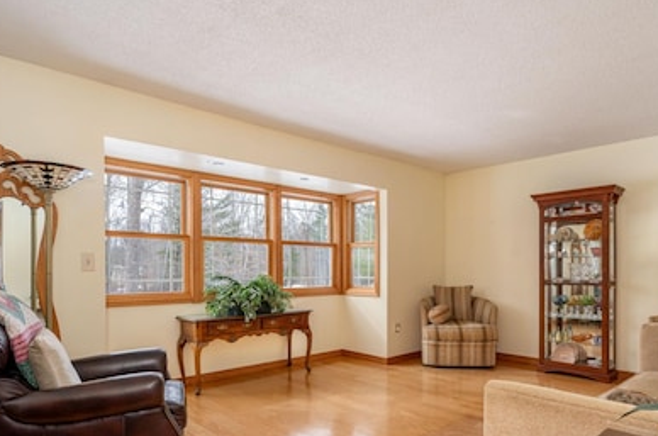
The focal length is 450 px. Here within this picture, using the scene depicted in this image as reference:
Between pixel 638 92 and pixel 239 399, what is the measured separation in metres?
3.85

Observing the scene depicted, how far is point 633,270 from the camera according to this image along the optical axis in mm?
4213

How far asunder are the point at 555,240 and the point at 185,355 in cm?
388

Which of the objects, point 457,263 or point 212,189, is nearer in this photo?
point 212,189

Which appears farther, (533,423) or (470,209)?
(470,209)

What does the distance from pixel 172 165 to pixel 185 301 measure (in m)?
1.24

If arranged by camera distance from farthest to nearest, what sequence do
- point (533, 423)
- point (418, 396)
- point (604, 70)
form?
point (418, 396) → point (604, 70) → point (533, 423)

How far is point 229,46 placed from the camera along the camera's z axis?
2700mm

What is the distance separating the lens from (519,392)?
130 centimetres

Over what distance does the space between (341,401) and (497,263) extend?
2710 millimetres

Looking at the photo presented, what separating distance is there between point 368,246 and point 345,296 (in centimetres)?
68

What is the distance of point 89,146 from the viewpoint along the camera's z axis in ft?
10.6

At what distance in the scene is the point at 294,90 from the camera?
329 centimetres

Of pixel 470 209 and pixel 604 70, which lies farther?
pixel 470 209

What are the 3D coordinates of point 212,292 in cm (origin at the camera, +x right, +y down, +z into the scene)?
(-110, 74, 432)

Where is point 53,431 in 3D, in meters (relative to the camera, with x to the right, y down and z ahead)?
(-1.15, 0.91, 1.86)

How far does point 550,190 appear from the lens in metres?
4.86

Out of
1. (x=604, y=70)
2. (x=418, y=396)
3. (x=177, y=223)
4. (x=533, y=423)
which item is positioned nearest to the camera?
(x=533, y=423)

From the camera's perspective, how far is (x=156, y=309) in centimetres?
399

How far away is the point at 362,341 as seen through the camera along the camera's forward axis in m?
5.21

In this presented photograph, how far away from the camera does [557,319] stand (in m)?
4.51

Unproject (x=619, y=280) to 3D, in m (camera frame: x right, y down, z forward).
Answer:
(2.93, 0.65, 4.29)

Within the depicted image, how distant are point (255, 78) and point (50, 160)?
142 cm
